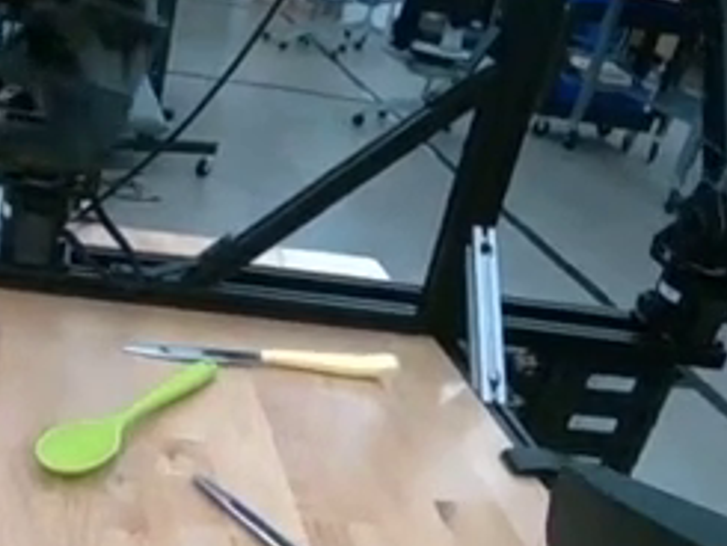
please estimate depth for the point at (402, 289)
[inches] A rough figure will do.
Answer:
35 inches.
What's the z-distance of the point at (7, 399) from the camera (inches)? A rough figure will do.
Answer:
Looks like 23 inches.
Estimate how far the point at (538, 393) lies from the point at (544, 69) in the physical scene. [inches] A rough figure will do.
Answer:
My estimate is 11 inches.
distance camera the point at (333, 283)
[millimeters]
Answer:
Depth: 878 millimeters.
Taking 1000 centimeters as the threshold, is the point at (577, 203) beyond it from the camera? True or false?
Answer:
False
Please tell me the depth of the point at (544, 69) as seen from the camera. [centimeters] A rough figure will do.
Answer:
81 centimeters.
